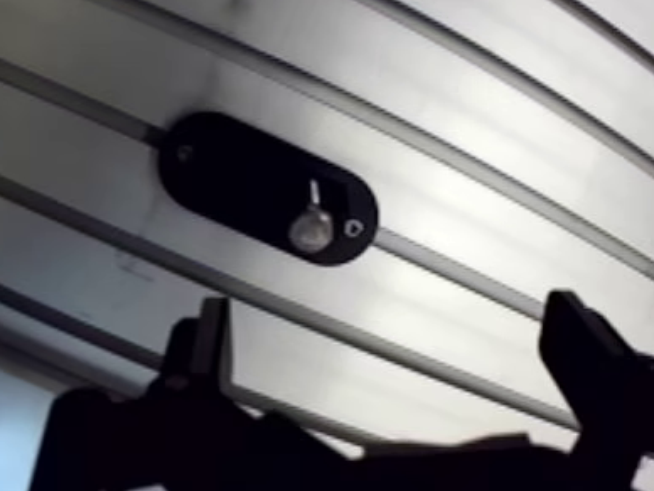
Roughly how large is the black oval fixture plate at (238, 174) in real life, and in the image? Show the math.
Actual span: about 10.4 cm
Edge pixels: (162, 141), (373, 237)
Apparent span = sqrt((373 - 162)^2 + (237 - 141)^2) = 232 px
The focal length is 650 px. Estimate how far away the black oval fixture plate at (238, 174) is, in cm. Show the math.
Depth = focal length * actual span / apparent span = 650 * 10.4 / 232 = 29.1 cm
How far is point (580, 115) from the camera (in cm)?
30.8
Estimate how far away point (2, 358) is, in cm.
29.2
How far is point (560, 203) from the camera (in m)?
0.31
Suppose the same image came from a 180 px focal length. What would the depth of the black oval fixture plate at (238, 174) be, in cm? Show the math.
Depth = focal length * actual span / apparent span = 180 * 10.4 / 232 = 8.1 cm
